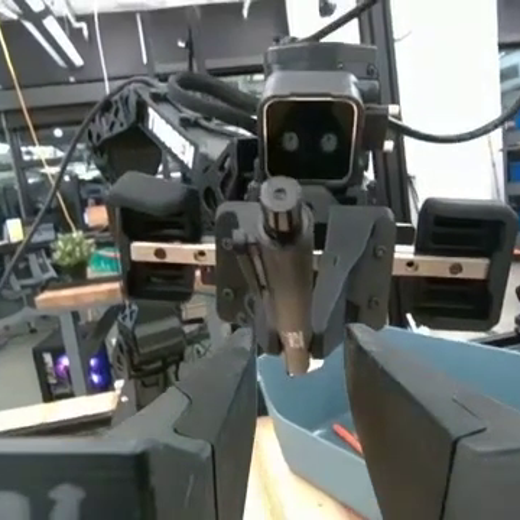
The remaining forward travel before the fingers are even with the teal bin located at (517, 377) is 0.287 m.
In the wrist camera view, aligning the jaws with the teal bin located at (517, 377) takes a move of 0.242 m to the right and 0.200 m down.
